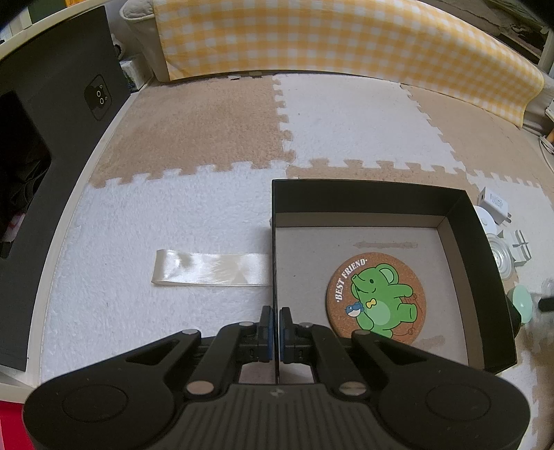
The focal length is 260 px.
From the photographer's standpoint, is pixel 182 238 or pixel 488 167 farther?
pixel 488 167

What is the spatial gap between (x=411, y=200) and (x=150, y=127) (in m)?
0.400

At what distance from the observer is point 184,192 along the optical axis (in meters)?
0.286

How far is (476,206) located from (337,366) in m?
0.328

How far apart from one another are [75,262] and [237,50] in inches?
18.09

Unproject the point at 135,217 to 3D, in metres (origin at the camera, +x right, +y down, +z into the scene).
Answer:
(-0.164, -0.040, 0.269)

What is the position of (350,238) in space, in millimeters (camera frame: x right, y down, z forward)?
(75, -13, 252)

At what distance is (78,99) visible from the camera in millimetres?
266

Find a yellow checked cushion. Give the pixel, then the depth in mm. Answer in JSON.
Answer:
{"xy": [329, 45], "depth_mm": 380}

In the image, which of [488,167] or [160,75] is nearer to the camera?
[488,167]

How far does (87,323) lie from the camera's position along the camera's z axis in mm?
207

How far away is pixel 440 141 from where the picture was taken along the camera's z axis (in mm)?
351

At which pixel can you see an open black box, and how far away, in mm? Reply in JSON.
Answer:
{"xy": [367, 192], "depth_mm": 218}

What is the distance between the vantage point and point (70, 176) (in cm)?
28.8

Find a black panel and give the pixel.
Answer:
(62, 104)

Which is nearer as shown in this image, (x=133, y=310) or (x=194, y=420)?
(x=194, y=420)

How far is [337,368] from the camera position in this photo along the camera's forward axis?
2.61 inches

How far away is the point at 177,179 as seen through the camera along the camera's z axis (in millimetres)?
297

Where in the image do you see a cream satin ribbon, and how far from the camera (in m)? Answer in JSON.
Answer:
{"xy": [211, 268], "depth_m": 0.237}

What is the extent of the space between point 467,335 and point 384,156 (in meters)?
0.253

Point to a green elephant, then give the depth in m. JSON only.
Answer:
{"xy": [376, 299], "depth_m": 0.214}

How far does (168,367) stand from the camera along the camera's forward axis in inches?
2.50
